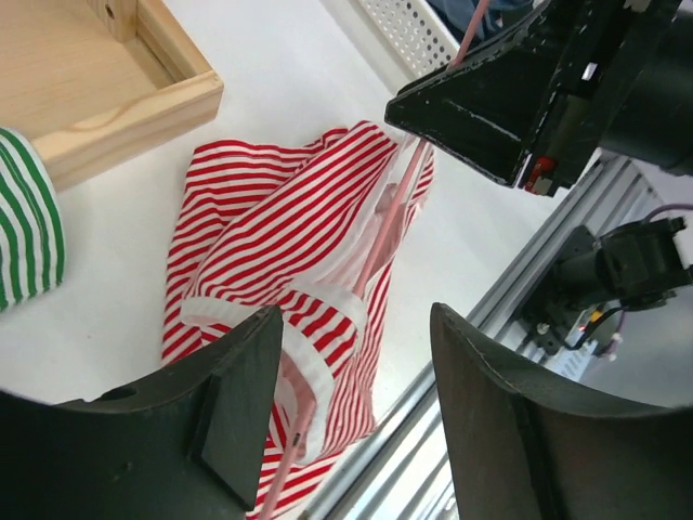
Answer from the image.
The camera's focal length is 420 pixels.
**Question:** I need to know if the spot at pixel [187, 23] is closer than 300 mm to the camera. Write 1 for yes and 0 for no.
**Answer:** 0

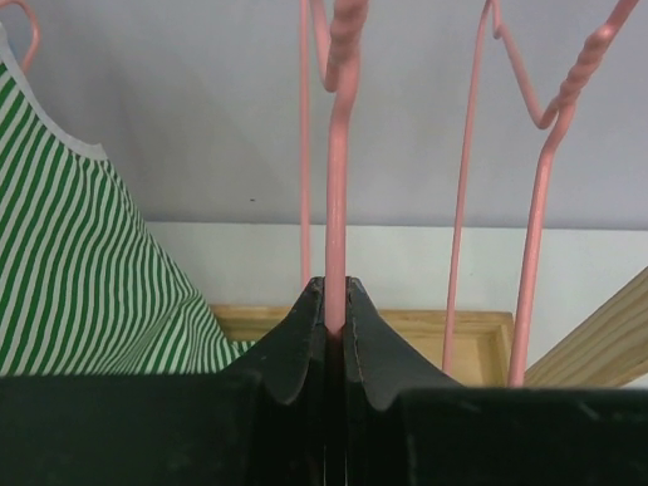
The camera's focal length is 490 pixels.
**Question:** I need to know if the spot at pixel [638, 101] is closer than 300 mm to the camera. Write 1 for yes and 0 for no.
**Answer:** 0

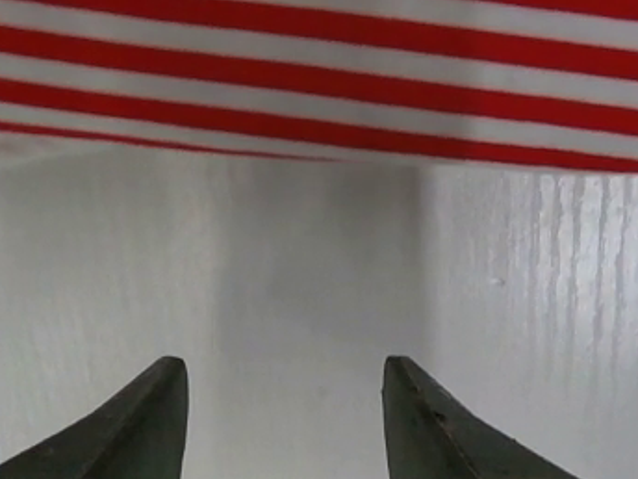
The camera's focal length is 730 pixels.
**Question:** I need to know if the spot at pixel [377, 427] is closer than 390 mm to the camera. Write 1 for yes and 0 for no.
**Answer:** 1

